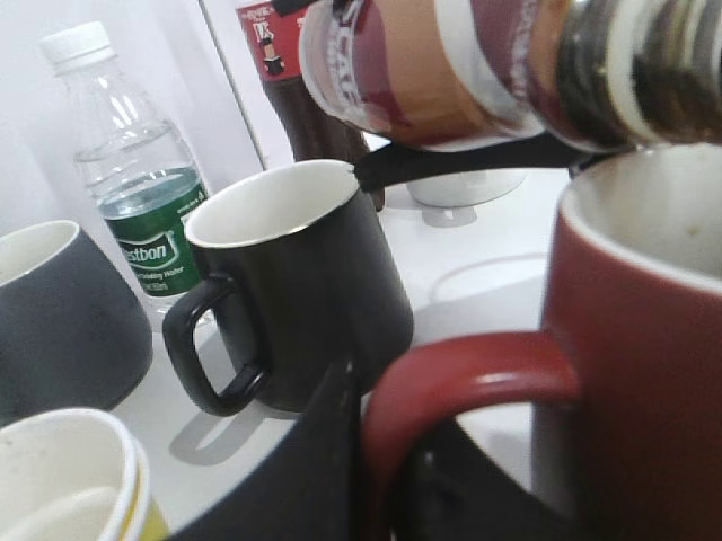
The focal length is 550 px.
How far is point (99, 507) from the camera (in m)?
0.15
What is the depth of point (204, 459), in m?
0.23
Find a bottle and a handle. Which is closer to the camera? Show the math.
Bottle: pixel (133, 160), depth ≈ 28.2 cm
Handle: pixel (442, 380), depth ≈ 7.8 cm
Compare the depths: 7.8 < 28.2
Answer: handle
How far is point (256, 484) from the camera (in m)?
0.07
